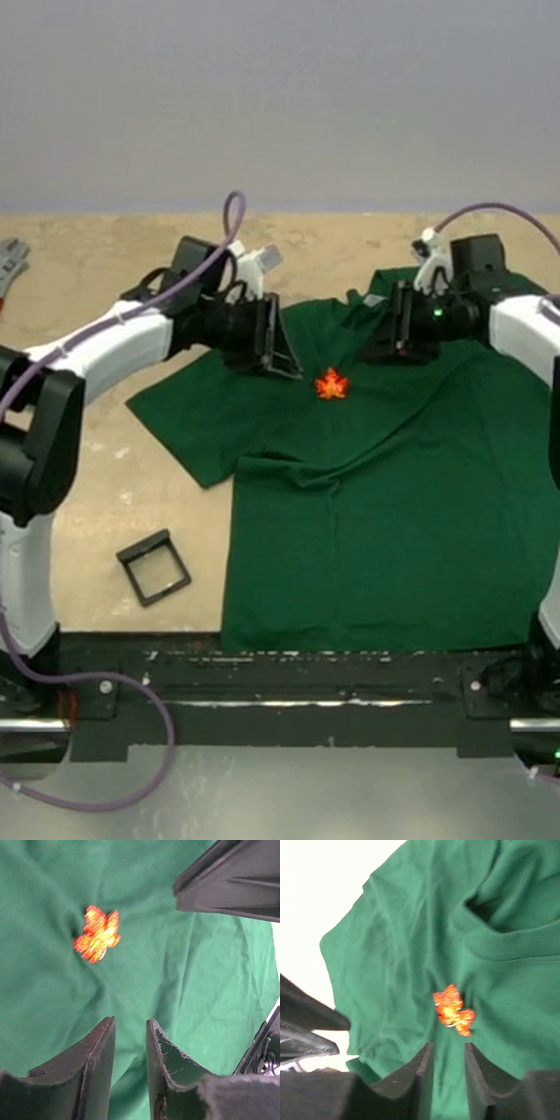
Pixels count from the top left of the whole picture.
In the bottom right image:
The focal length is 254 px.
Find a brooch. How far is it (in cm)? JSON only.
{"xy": [453, 1010], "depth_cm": 21.7}
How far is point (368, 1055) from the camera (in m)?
0.306
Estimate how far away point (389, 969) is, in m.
0.287
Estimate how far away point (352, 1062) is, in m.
0.318
